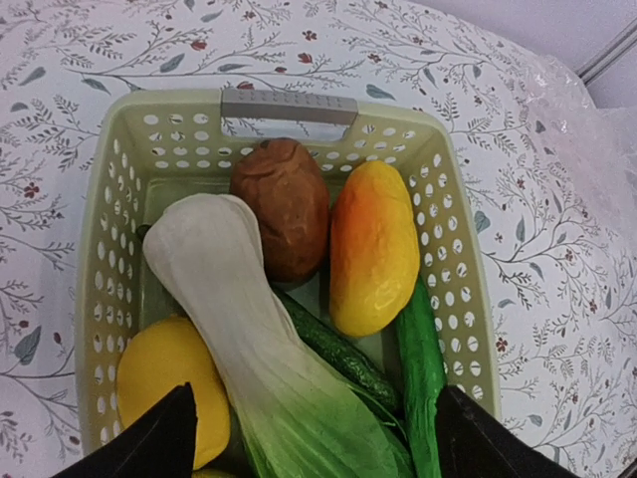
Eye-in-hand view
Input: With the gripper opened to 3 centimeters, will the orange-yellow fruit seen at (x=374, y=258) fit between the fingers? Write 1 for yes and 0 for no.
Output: 0
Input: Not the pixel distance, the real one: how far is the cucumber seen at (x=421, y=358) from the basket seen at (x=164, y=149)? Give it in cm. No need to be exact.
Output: 21 centimeters.
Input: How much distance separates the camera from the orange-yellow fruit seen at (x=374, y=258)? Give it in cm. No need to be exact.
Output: 19 centimeters.
